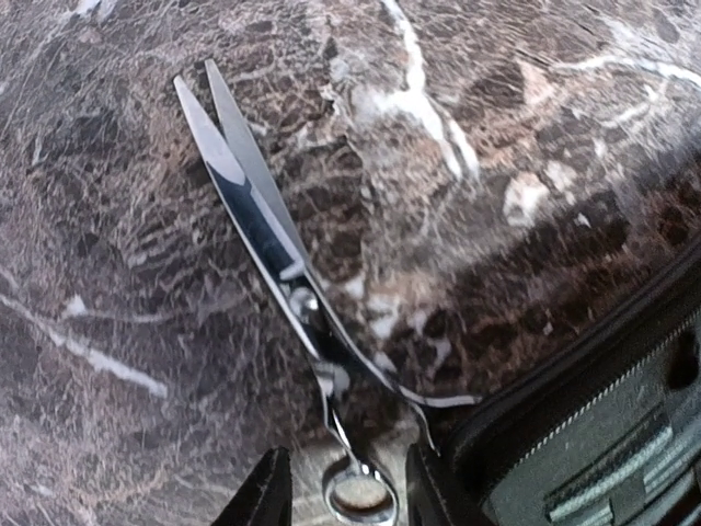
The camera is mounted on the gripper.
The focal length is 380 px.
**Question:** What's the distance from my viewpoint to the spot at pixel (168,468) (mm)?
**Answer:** Approximately 108 mm

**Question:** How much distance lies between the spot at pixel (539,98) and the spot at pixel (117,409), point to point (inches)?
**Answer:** Approximately 6.7 in

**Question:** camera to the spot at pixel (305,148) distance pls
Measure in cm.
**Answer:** Approximately 9.8 cm

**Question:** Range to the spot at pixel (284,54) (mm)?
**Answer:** Approximately 95 mm

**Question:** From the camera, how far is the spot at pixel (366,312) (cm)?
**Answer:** Approximately 10.2 cm

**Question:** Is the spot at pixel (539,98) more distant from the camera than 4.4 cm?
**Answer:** Yes

